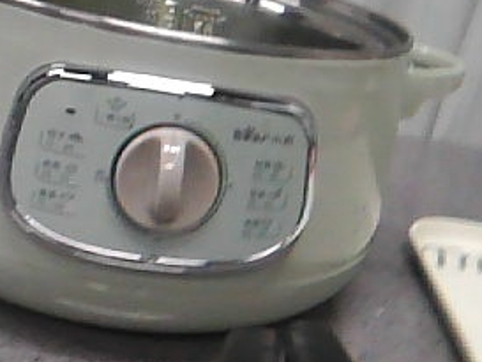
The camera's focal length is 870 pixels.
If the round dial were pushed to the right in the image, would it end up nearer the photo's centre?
yes
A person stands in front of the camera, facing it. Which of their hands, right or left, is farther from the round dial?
left
